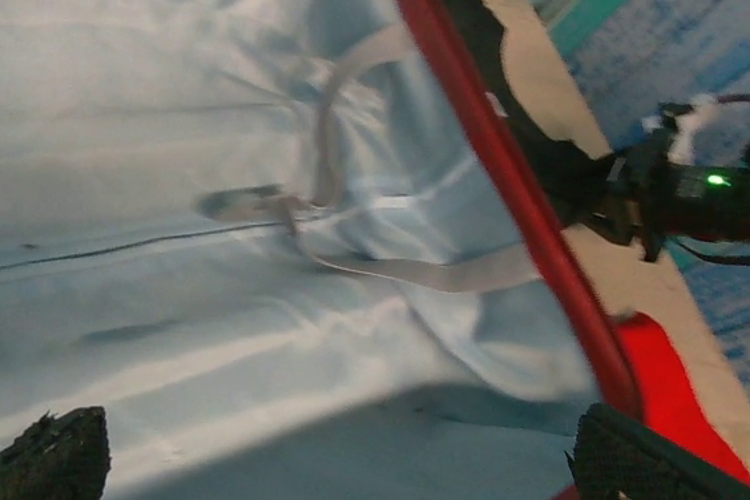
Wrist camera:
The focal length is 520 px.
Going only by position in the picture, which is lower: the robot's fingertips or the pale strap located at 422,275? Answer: The robot's fingertips.
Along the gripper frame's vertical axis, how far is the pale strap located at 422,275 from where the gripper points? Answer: Down: 8.7 cm.
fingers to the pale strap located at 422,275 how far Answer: 23.9 cm.
